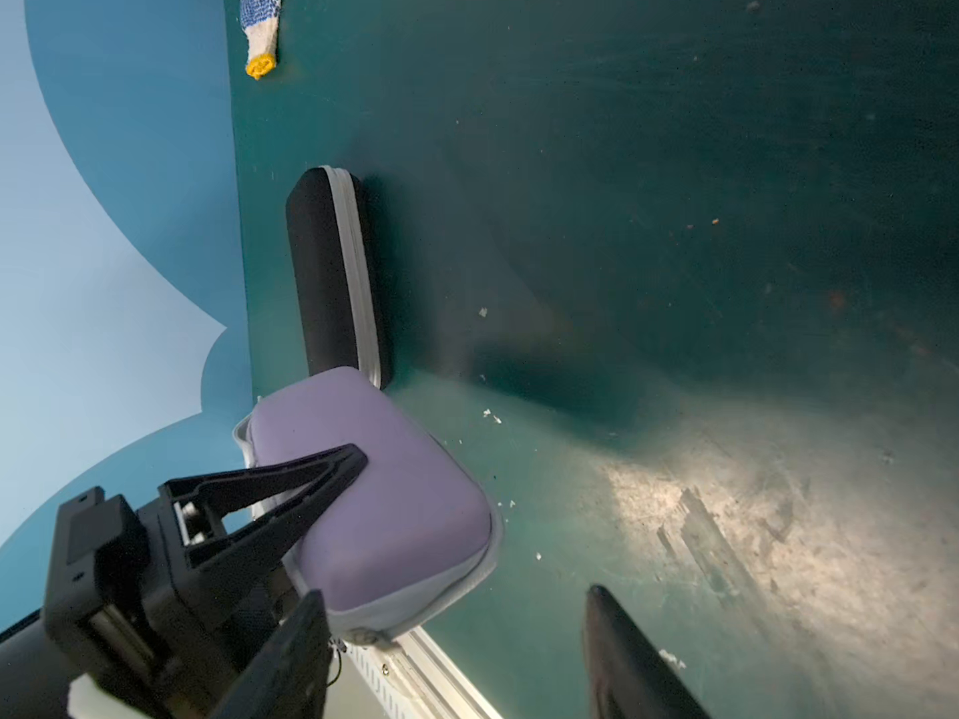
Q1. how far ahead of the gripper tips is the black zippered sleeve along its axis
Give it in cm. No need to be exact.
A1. 27 centimeters.

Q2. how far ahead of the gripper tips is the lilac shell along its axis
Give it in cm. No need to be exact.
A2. 7 centimeters.

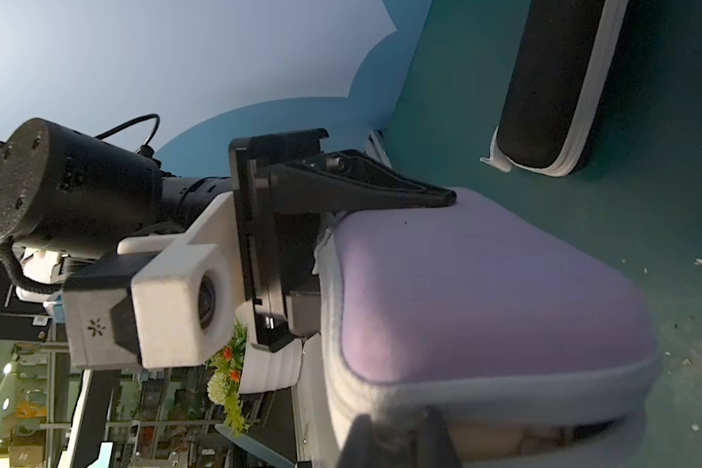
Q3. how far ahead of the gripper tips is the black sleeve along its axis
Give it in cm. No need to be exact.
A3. 28 centimeters.

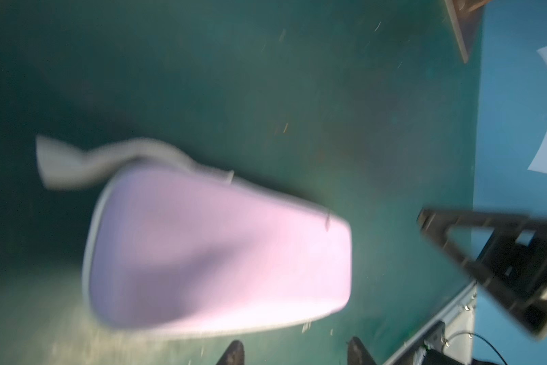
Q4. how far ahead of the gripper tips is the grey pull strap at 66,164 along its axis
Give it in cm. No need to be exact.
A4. 6 centimeters.

